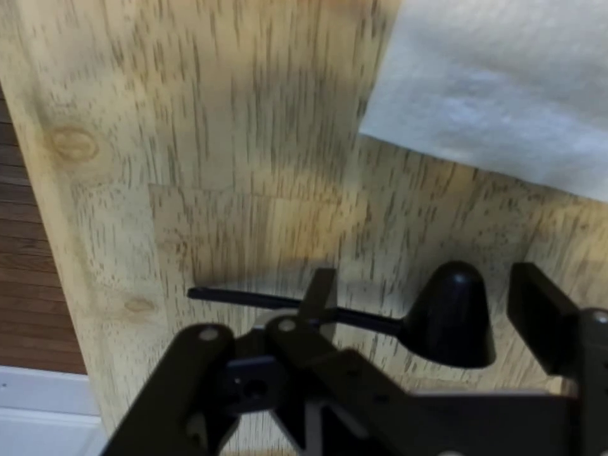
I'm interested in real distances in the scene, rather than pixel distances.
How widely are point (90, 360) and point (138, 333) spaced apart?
32 millimetres

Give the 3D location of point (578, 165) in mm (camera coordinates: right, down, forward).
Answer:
(85, -19, 138)

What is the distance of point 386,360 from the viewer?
19.3 centimetres

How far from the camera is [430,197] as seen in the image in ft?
0.49

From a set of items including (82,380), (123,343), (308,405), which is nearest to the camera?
(308,405)

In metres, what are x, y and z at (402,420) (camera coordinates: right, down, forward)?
(0.016, 0.032, 0.076)

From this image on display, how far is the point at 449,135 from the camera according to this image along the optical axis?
0.14 meters

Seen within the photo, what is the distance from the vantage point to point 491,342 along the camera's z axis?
0.16 m

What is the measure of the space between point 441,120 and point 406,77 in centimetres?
1.7

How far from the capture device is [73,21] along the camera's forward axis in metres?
0.13

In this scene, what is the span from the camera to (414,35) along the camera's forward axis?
0.12 meters

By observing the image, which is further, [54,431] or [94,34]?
[54,431]

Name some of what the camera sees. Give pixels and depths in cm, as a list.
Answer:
- black spoon [451,320]: 15.6 cm
- napkin [534,95]: 12.8 cm

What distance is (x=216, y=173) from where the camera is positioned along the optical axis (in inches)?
5.98

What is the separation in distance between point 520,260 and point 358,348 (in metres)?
0.07

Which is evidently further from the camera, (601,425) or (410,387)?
(410,387)

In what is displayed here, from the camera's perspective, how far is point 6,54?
0.14 m
